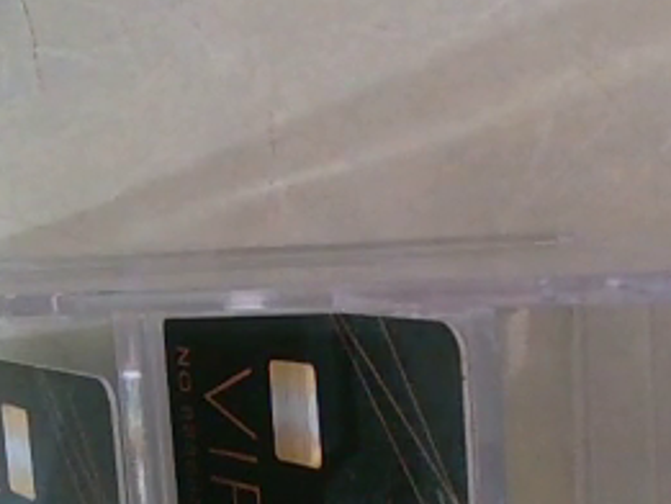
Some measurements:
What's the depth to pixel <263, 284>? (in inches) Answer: 5.5 in
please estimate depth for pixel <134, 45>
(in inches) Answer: 5.8 in
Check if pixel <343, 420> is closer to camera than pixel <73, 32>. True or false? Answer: true
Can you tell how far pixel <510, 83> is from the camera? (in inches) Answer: 5.4 in
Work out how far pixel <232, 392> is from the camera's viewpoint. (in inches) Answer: 4.4 in
